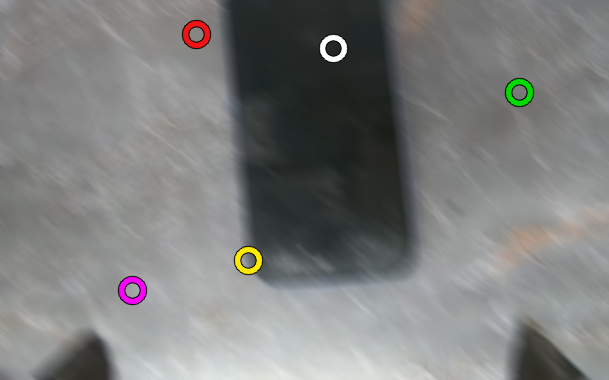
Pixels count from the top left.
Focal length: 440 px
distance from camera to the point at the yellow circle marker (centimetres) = 20.4
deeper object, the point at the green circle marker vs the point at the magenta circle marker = point at the magenta circle marker
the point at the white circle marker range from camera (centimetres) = 18.0
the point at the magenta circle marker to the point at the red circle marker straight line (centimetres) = 11.4
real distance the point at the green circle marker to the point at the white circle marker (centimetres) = 7.8
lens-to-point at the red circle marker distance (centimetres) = 19.9
